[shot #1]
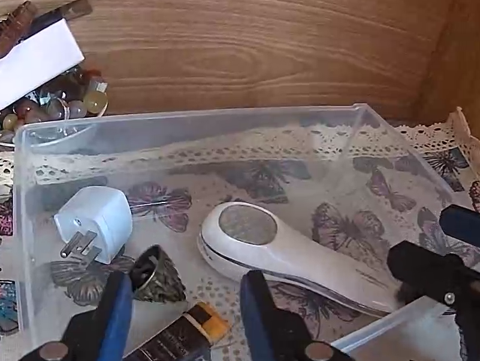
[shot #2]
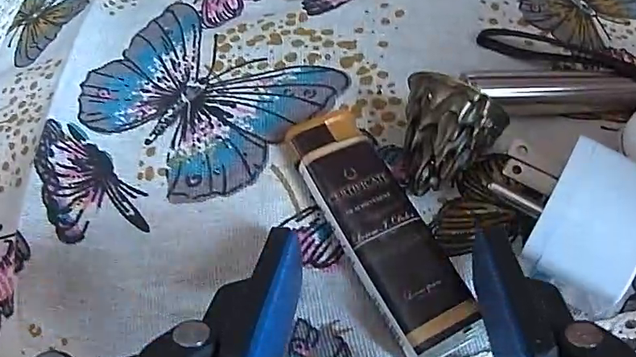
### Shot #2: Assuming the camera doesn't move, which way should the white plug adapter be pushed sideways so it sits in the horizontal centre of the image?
left

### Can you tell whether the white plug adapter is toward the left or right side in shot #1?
left

